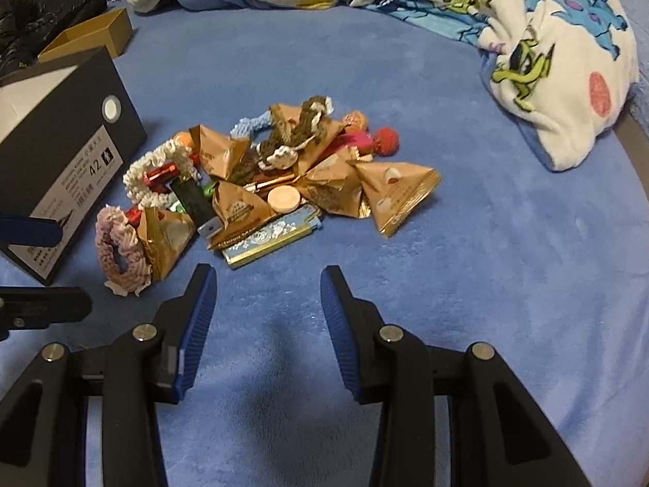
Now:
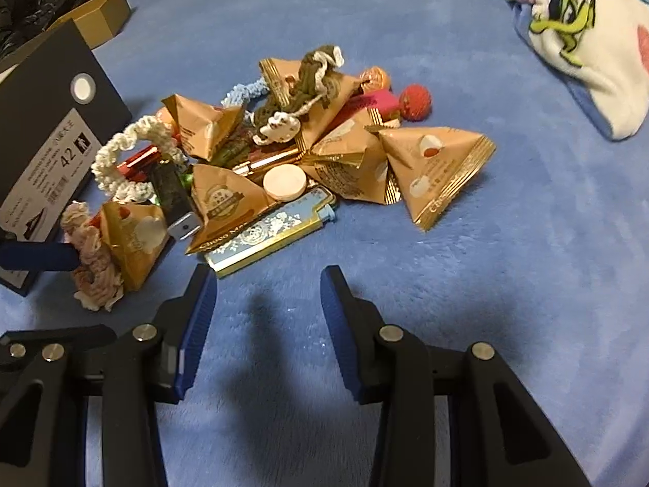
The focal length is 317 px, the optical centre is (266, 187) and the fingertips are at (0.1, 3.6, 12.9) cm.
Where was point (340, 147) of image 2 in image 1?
[327, 174]
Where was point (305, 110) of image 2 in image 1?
[303, 146]
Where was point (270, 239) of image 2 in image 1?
[272, 241]
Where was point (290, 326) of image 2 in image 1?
[288, 304]
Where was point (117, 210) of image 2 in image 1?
[156, 213]
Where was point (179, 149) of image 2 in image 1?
[195, 168]
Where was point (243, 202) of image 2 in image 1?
[253, 212]
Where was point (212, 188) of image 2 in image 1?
[232, 200]
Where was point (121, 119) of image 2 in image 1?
[139, 138]
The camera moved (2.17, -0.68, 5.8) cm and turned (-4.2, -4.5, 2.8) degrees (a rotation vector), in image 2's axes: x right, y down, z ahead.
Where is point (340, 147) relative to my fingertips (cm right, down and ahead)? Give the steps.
In image 1: (327, 174)
Lens distortion: small
Without the rotation = (327, 174) rotated by (4.2, 4.5, -2.8) degrees = (352, 146)
Disparity in x = 352 - 340 = 12 px
Pixels from centre = 352 - 266 = 86 px
Depth = (focal length * move right - pixels from centre * move ahead) / disparity = (317 * 2.17 - 86 * 5.8) / 12 = (687.89 - 498.8) / 12 = 189.09 / 12 = 15.8 cm
Right of the camera: about 3.8 cm
Down from the camera: about -2.1 cm
From the fingertips = (right, down, depth) - fingertips = (3.8, -2.1, 15.8) - (0.1, 3.6, 12.9) = (3.7, -5.7, 2.9) cm
If I closed now, would that point be between the fingertips? no
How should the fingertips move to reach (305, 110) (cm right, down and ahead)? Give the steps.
In image 1: (303, 146)
Lens distortion: small
Without the rotation = (303, 146) rotated by (4.2, 4.5, -2.8) degrees = (326, 119)
Disparity in x = 326 - 305 = 21 px
Pixels from centre = 326 - 266 = 60 px
Depth = (focal length * move right - pixels from centre * move ahead) / disparity = (317 * 2.17 - 60 * 5.8) / 21 = (687.89 - 348) / 21 = 339.89 / 21 = 16.2 cm
Right of the camera = (x - centre x) * depth / focal length = (305 - 266) * 16.2 / 317 = 2.0 cm
Down from the camera = (y - centre y) * depth / focal length = (110 - 187) * 16.2 / 317 = -3.9 cm
From the fingertips = (right, down, depth) - fingertips = (2.0, -3.9, 16.2) - (0.1, 3.6, 12.9) = (1.9, -7.5, 3.3) cm
If I closed now, would that point be between the fingertips? no
